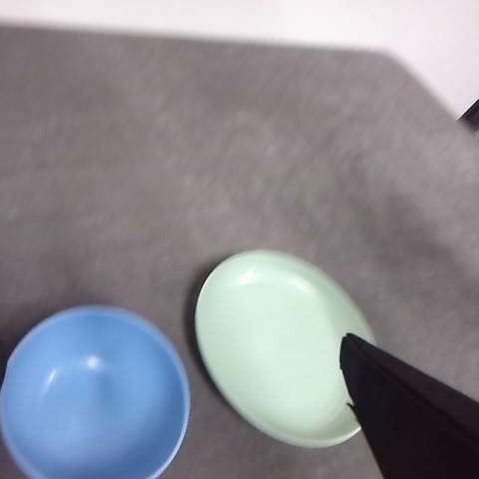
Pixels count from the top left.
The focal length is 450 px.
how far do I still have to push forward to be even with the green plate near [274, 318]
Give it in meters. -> 0.315 m
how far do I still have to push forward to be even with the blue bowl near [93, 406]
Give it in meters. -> 0.199 m
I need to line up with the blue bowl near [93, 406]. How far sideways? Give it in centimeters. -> Left: 6.9 cm
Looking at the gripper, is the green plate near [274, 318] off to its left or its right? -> Right
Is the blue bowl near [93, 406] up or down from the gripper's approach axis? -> Down
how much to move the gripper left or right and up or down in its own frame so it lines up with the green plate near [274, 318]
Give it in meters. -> Right: 0.104 m, down: 0.175 m
